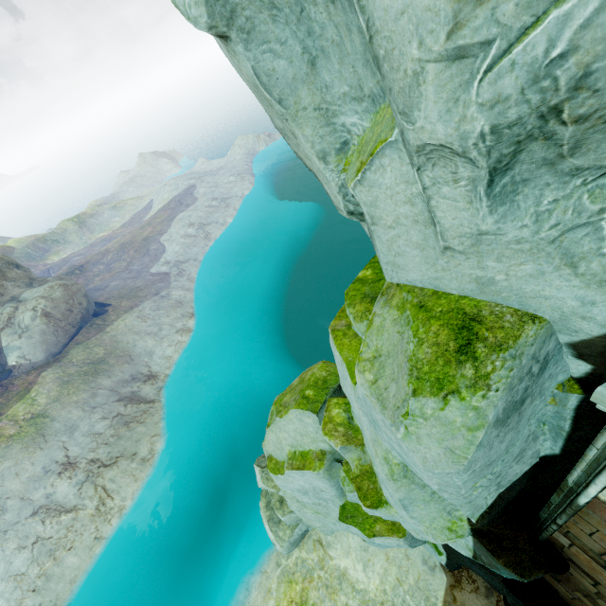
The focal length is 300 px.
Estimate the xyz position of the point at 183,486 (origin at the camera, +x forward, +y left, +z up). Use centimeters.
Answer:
(2098, 830, -1269)

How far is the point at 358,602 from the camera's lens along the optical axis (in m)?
11.3

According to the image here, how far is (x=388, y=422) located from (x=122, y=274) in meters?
41.9

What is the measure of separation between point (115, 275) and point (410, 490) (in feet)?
138

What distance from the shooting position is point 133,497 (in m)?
20.0

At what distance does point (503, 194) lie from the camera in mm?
1893

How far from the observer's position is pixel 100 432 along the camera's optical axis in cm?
2188

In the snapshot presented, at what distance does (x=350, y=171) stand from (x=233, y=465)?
24719 millimetres

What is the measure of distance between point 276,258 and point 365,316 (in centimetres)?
3316

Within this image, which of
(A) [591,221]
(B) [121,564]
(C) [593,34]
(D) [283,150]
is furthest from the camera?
(D) [283,150]

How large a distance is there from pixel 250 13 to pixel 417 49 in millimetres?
1501

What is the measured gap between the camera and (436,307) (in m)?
2.98

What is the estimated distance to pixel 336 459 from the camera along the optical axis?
9.61 metres

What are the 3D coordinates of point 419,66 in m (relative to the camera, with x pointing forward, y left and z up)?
(1.39, -0.54, 1.09)

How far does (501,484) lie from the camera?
4.23m

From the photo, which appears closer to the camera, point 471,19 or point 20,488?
point 471,19

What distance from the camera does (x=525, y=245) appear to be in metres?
2.13

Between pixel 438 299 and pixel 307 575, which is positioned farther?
pixel 307 575

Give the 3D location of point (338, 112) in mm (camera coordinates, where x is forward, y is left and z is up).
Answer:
(2621, -307, 1650)

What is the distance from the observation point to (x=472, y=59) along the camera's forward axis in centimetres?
129

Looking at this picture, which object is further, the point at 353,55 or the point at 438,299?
the point at 438,299

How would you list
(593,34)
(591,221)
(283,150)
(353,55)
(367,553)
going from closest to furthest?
1. (593,34)
2. (591,221)
3. (353,55)
4. (367,553)
5. (283,150)

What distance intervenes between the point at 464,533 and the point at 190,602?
64.3 feet
